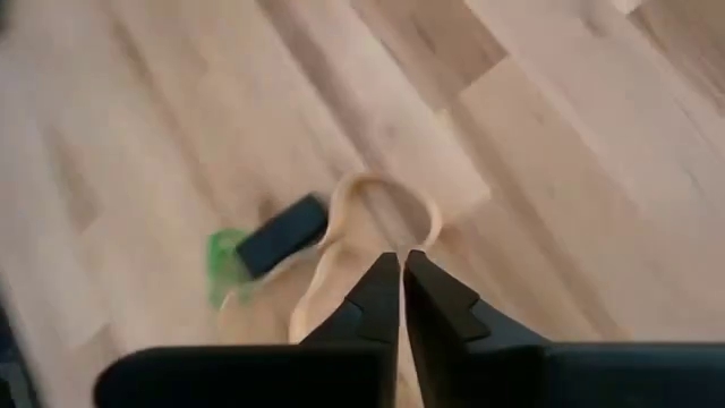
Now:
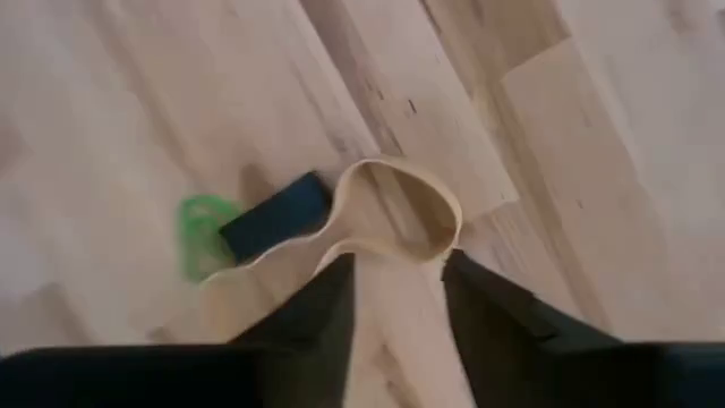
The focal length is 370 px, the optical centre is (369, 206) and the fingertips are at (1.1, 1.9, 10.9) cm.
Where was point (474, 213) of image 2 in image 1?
[453, 213]
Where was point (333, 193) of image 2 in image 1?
[328, 208]
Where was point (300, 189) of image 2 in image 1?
[302, 209]
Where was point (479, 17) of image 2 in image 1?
[432, 47]
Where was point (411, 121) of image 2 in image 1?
[390, 141]
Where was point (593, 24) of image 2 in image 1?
[525, 42]
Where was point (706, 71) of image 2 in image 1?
[630, 63]
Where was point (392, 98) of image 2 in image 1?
[373, 124]
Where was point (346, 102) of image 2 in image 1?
[336, 134]
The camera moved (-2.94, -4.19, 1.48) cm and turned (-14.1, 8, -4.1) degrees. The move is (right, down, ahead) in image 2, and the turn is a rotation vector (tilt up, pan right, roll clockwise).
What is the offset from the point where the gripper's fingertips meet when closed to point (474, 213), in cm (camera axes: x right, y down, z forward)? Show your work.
Same point in image 1: (453, 213)
Lens distortion: small
With the camera's turn undone = (453, 213) rotated by (14.1, -8, 4.1) degrees = (404, 126)
Shift in y = 126 - 213 = -87 px
Pixels from centre = 126 - 206 = -80 px
Depth = (focal length * move down - pixels from centre * move ahead) / shift = (370 * (-4.19) - (-80) * 1.48) / (-87) = (-1550.3 - (-118.4)) / (-87) = -1431.9 / (-87) = 16.5 cm
Right of the camera = (x - centre x) * depth / focal length = (474 - 369) * 16.5 / 370 = 4.7 cm
Down from the camera = (y - centre y) * depth / focal length = (213 - 206) * 16.5 / 370 = 0.3 cm
Offset = (right, down, depth) - fingertips = (4.7, 0.3, 16.5) - (1.1, 1.9, 10.9) = (3.6, -1.6, 5.6) cm
Is that point where the fingertips would close? no
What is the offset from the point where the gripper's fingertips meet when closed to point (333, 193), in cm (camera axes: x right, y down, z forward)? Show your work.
Same point in image 1: (328, 208)
Lens distortion: small
With the camera's turn undone = (328, 208) rotated by (14.1, -8, 4.1) degrees = (276, 109)
Shift in y = 109 - 193 = -84 px
Pixels from centre = 109 - 206 = -97 px
Depth = (focal length * move down - pixels from centre * move ahead) / shift = (370 * (-4.19) - (-97) * 1.48) / (-84) = (-1550.3 - (-143.56)) / (-84) = -1406.74 / (-84) = 16.7 cm
Right of the camera = (x - centre x) * depth / focal length = (333 - 369) * 16.7 / 370 = -1.6 cm
Down from the camera = (y - centre y) * depth / focal length = (193 - 206) * 16.7 / 370 = -0.6 cm
Offset = (right, down, depth) - fingertips = (-1.6, -0.6, 16.7) - (1.1, 1.9, 10.9) = (-2.7, -2.5, 5.8) cm
Is that point where the fingertips would close? no
